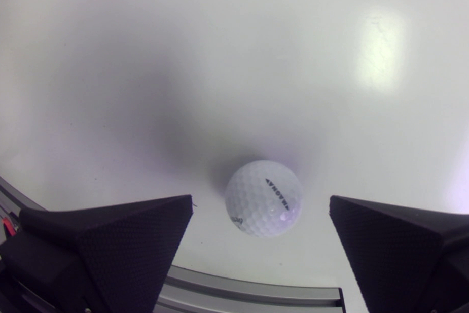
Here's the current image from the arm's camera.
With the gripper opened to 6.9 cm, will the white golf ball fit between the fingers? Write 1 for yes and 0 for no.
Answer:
1
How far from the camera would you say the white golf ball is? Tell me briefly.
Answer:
Estimated at 10.7 cm.
